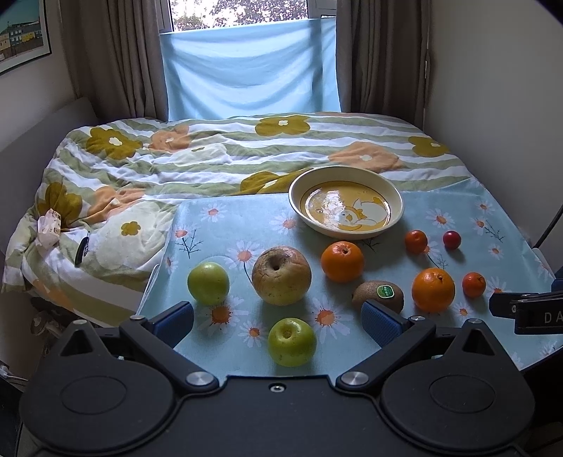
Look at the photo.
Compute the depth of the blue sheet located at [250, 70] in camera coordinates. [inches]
approximately 54.2 in
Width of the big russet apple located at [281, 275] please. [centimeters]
approximately 6.9 cm
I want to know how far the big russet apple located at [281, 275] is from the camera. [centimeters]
approximately 29.1 cm
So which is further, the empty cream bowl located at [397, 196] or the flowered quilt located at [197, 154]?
the flowered quilt
